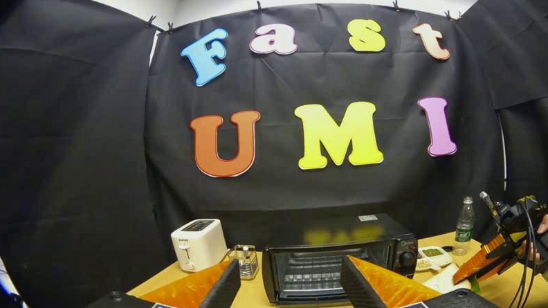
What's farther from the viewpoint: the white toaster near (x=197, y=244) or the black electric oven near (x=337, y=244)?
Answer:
The white toaster
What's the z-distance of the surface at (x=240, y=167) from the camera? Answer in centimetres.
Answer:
About 85.3 cm
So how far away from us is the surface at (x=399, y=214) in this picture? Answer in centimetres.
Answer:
About 73.8 cm
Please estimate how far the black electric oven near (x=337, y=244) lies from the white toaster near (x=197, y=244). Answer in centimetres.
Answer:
About 40.8 cm
